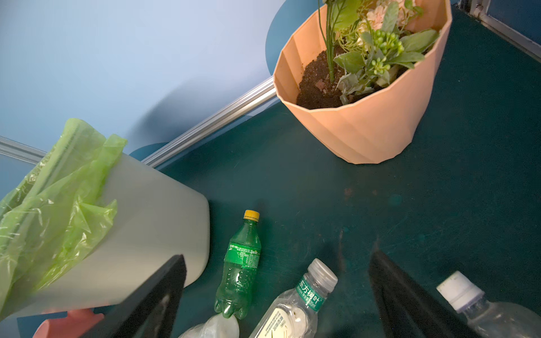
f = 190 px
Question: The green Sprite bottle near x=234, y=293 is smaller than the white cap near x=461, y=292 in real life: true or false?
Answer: false

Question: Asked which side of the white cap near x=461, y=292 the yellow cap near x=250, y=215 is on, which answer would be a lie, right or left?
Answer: right

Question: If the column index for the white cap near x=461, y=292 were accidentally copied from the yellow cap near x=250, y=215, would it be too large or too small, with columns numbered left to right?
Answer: too small

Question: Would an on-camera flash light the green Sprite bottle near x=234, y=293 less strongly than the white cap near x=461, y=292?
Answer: yes

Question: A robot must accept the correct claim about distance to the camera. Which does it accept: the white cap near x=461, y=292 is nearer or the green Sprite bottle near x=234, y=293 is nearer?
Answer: the white cap is nearer

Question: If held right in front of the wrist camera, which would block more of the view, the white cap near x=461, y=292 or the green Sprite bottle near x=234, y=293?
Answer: the green Sprite bottle

